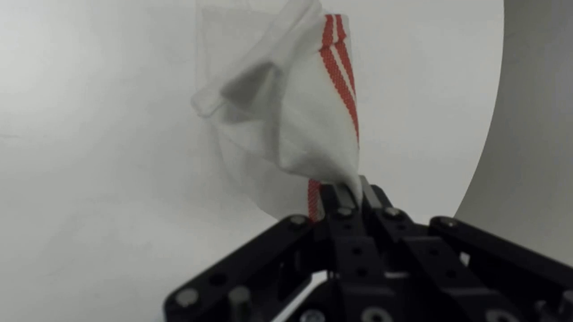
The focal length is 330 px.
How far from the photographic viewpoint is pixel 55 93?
319 millimetres

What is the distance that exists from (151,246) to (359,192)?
1.060 feet

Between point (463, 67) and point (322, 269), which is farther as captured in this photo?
point (463, 67)

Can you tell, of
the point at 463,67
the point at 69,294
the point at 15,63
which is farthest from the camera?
the point at 463,67

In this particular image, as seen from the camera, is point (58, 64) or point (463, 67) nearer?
point (58, 64)

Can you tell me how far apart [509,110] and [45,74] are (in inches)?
34.34

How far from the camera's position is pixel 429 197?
1.728 ft

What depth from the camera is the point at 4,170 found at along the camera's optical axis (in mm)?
322

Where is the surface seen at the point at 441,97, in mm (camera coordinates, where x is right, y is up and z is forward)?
(225, 96, 485)

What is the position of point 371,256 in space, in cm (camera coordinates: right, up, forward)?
(2.4, -2.8, 9.6)

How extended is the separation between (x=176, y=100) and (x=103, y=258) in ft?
0.66

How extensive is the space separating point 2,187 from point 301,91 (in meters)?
0.34

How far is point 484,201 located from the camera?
0.80 m

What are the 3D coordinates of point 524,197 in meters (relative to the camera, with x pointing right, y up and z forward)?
(0.518, -0.077, 0.721)

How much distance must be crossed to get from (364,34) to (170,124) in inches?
10.31

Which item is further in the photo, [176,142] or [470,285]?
[176,142]

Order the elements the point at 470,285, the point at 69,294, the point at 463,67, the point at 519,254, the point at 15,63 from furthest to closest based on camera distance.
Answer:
the point at 463,67 > the point at 69,294 > the point at 15,63 > the point at 519,254 > the point at 470,285

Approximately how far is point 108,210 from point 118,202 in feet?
0.05

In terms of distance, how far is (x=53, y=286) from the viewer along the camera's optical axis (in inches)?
14.43

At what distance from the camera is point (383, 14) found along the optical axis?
42.0 cm

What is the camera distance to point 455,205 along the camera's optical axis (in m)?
0.56

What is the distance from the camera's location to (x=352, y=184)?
0.514ft

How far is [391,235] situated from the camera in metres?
0.12
